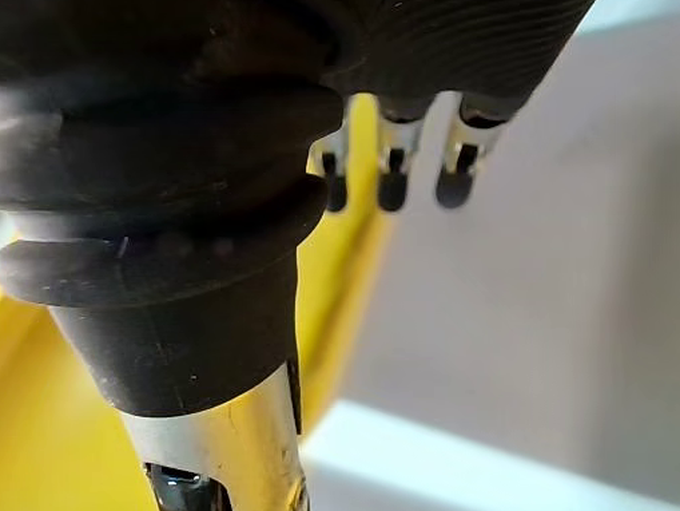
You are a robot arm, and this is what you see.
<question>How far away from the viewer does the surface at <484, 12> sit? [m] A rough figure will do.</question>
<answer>approximately 0.07 m</answer>
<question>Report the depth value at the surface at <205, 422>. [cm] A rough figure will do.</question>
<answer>approximately 8 cm</answer>
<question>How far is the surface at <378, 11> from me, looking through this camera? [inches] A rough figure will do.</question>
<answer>approximately 3 in</answer>
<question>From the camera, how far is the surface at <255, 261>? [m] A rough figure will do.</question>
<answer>approximately 0.07 m</answer>
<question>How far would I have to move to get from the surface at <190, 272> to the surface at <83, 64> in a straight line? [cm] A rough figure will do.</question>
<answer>approximately 3 cm</answer>
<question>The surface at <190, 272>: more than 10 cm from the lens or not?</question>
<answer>no</answer>
